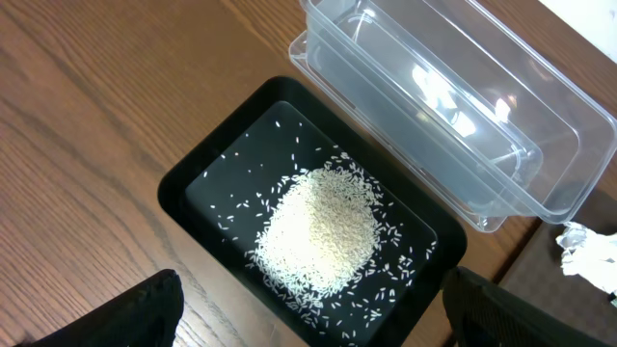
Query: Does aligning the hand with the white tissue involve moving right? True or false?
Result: True
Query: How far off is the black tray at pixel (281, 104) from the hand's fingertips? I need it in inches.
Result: About 11.6 inches
